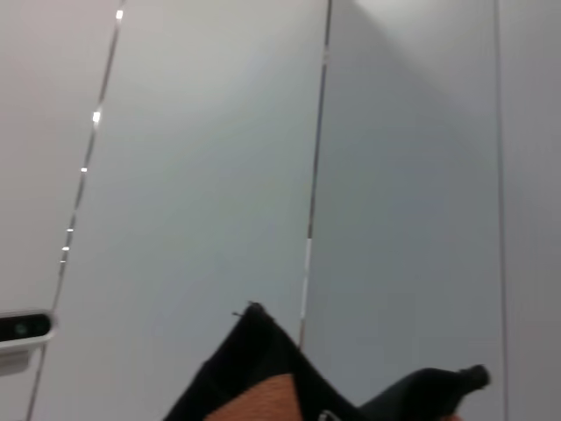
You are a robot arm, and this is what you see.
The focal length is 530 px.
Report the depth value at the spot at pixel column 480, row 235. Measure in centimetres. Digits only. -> 70.7
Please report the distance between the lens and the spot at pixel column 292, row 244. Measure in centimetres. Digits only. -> 98.9
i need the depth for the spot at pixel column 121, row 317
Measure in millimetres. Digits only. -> 808
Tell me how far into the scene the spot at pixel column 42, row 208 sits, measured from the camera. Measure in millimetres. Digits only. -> 779
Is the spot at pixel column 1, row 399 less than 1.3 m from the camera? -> Yes
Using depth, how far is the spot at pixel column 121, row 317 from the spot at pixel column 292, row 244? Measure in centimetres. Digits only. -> 33.2
